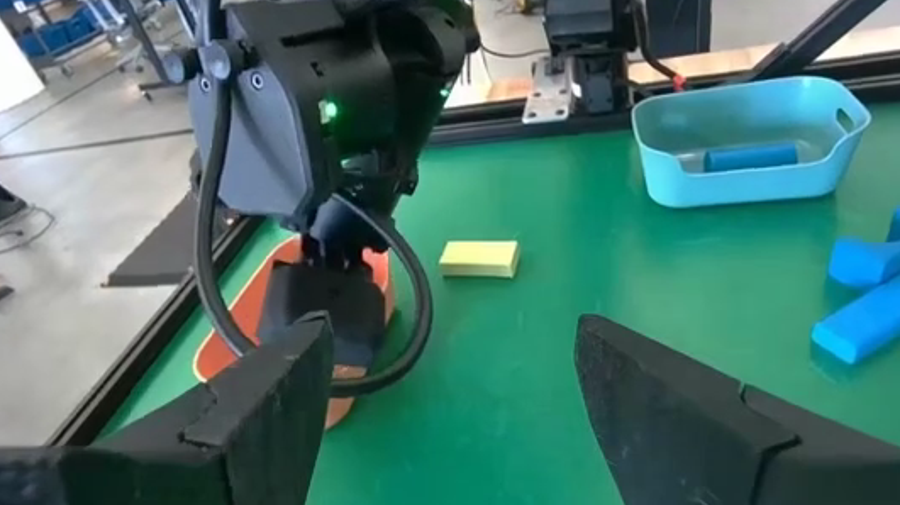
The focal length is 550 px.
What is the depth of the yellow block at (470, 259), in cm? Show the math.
Real span ≈ 6.3 cm
Endpoints: (441, 259), (517, 259)
Apparent span = 517 − 441 = 76 px
Depth = focal length × real span ÷ apparent span = 550 × 6.3 ÷ 76 = 45.6 cm
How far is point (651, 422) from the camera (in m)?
0.079
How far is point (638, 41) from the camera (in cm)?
54.9
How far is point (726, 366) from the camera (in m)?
0.326
